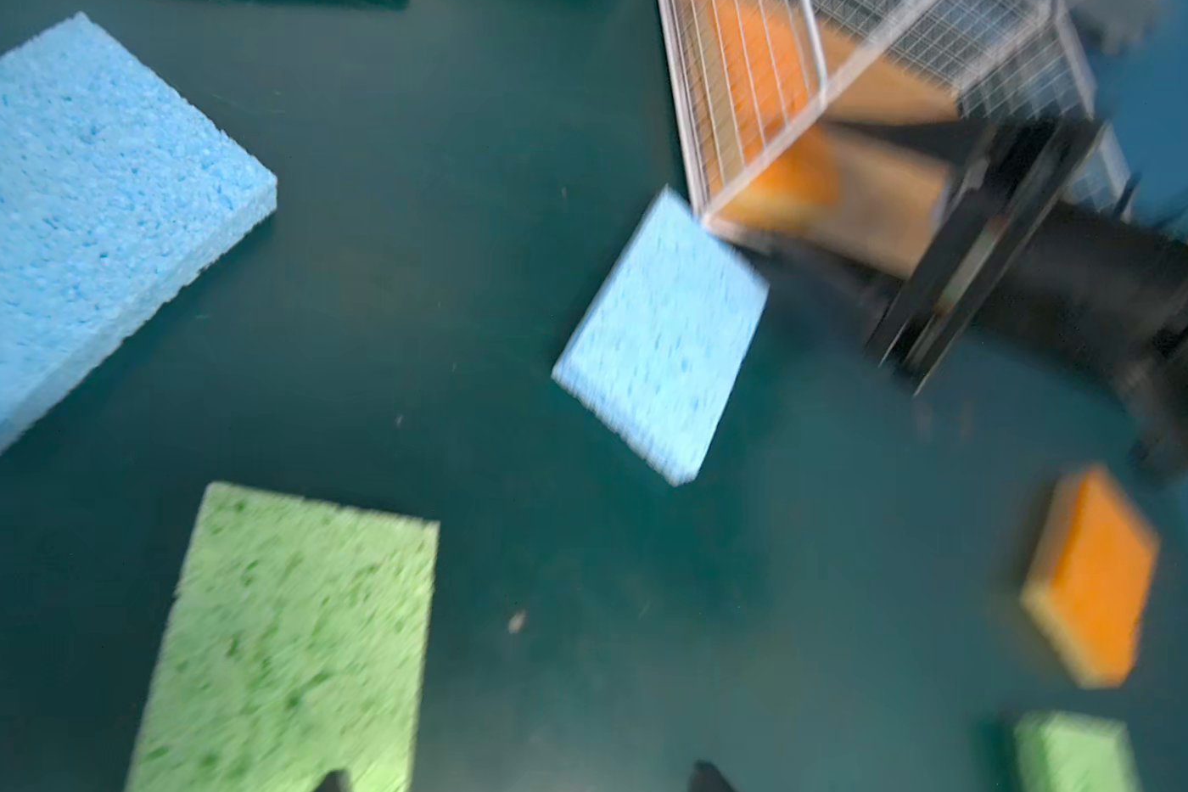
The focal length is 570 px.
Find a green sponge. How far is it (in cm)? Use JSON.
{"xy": [280, 695], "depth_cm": 15.4}
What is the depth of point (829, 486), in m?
0.30
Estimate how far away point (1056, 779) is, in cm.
28.4
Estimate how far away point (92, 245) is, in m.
0.17
